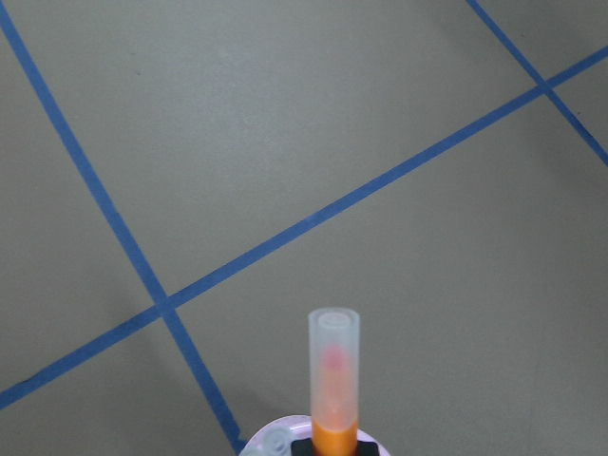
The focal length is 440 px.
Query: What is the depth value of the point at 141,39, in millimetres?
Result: 383 mm
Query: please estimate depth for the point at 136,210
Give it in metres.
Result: 0.335 m
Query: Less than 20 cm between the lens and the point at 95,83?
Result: nope
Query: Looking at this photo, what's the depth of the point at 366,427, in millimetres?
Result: 307 mm
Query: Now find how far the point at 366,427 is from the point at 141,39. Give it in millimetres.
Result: 363 mm
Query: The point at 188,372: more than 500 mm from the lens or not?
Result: nope
